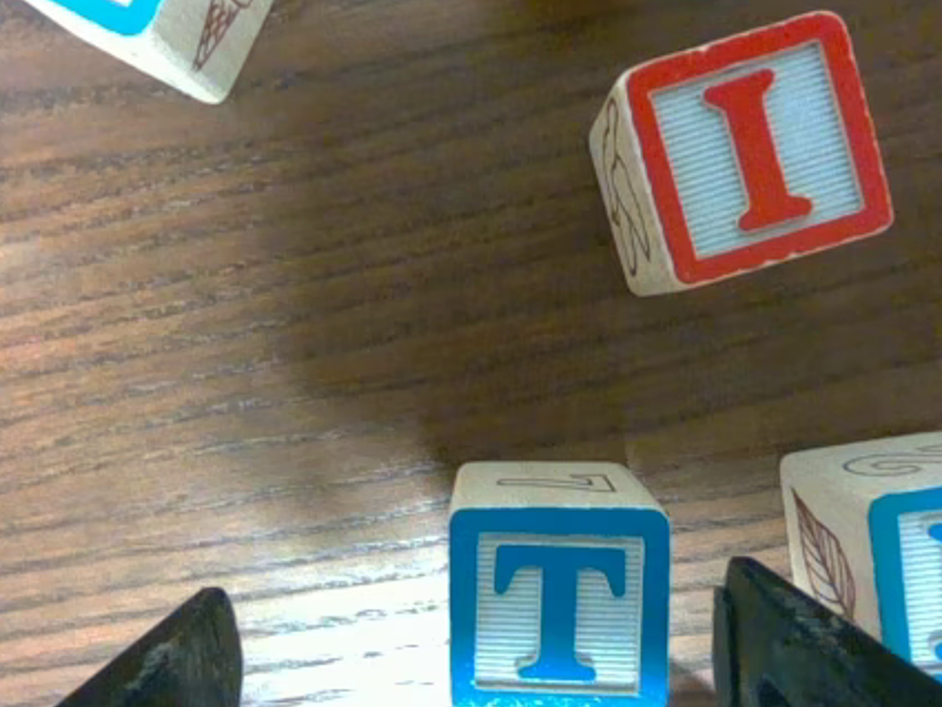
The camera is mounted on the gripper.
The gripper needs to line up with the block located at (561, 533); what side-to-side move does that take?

Approximately 1.4 centimeters to the right.

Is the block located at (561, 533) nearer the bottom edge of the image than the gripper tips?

No.

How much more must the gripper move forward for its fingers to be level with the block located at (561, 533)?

Around 0.7 centimeters forward.

